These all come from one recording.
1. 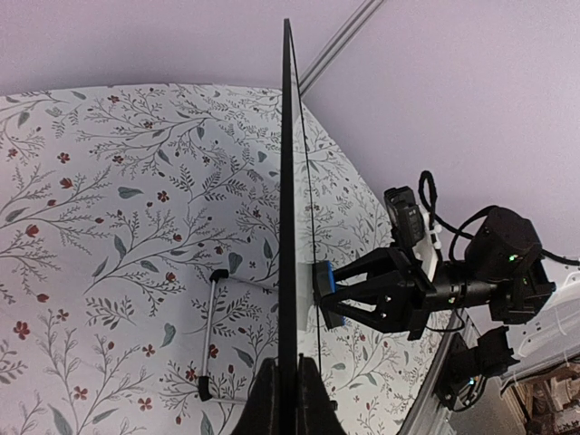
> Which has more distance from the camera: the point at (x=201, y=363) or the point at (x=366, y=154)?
point at (x=366, y=154)
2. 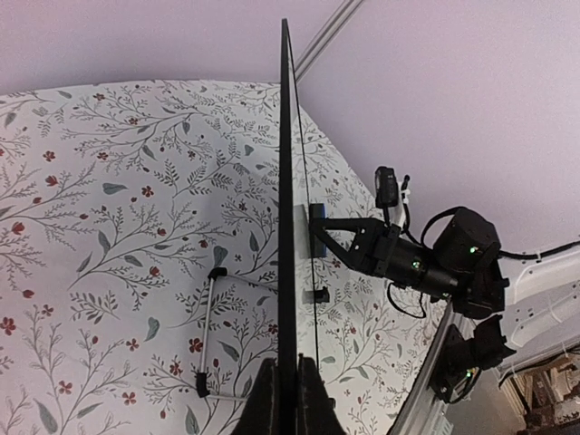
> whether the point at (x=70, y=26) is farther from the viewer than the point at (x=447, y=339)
Nope.
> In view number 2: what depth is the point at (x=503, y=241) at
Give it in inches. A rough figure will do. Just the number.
23
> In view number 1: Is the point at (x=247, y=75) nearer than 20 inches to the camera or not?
Nope.
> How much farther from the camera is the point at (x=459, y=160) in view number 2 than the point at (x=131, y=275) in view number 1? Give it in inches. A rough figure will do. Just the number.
12
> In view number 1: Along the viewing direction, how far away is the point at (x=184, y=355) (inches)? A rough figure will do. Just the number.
11
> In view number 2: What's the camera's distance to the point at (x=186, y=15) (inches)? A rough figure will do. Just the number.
17
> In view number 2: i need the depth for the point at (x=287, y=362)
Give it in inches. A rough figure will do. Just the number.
3
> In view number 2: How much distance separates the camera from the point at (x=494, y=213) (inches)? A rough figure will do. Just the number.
23
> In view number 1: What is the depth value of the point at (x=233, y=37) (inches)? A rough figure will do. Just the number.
21
